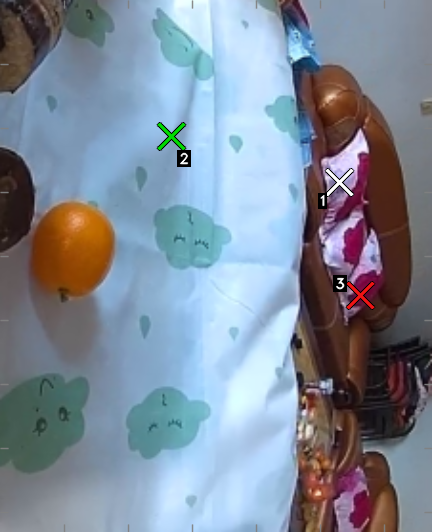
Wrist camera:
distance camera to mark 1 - 2.39 metres
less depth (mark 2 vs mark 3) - mark 2
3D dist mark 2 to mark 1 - 2.20 metres
